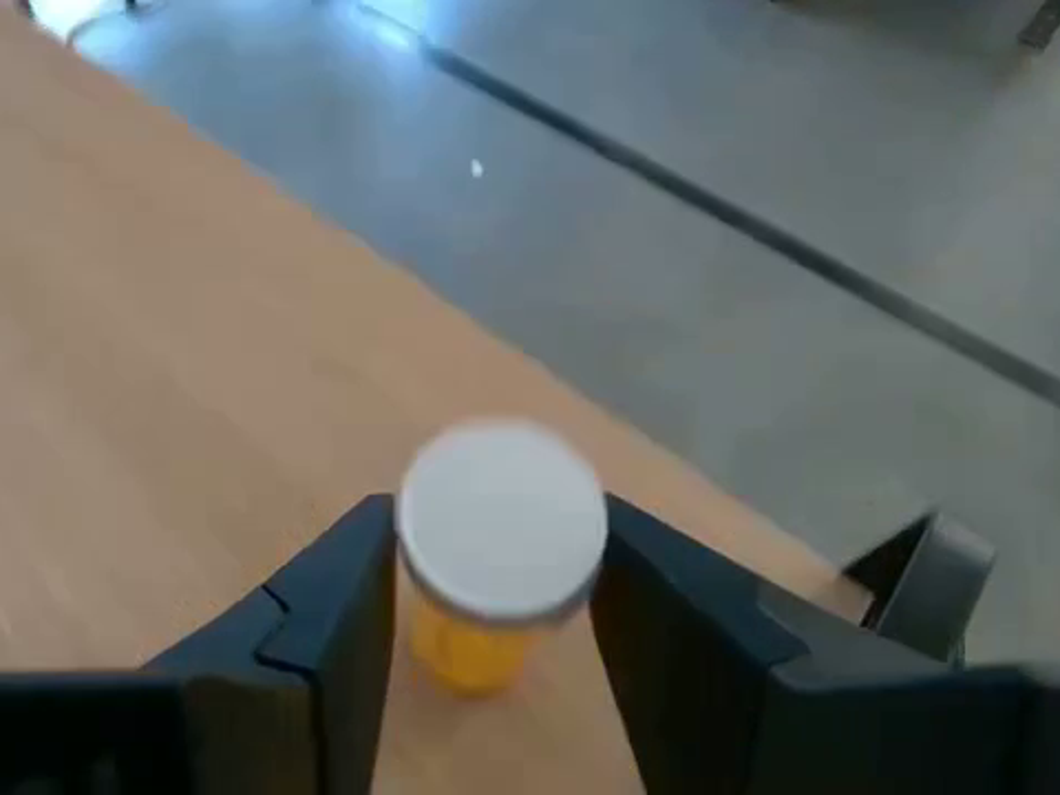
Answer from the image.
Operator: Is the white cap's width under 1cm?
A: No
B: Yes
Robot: A: No
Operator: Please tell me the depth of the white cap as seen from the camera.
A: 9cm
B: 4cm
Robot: A: 9cm
